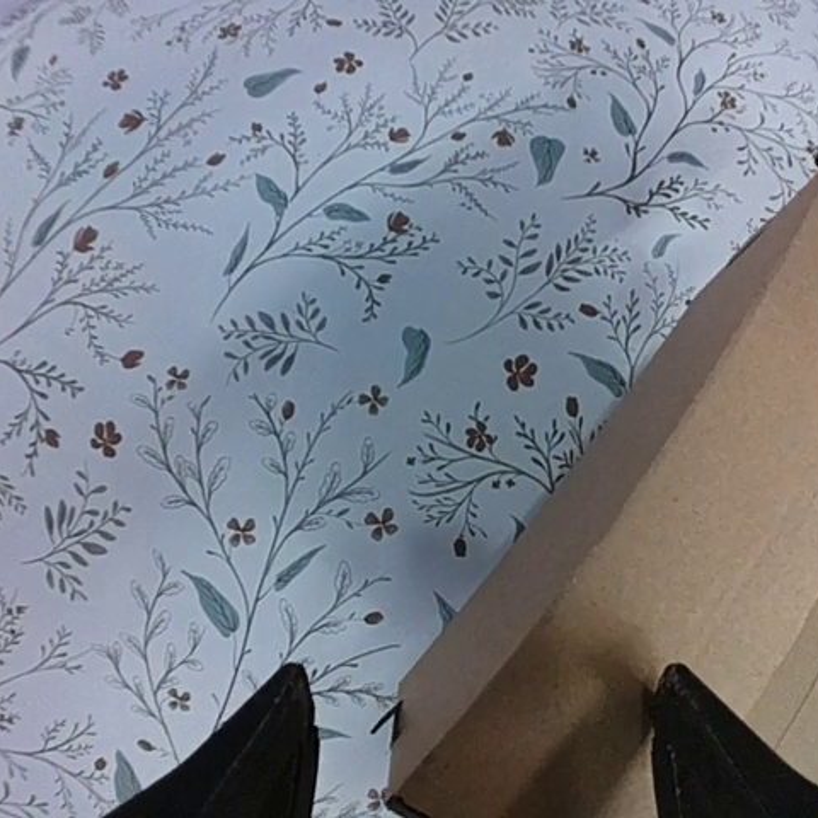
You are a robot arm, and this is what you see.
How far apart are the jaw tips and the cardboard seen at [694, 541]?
4.9 cm
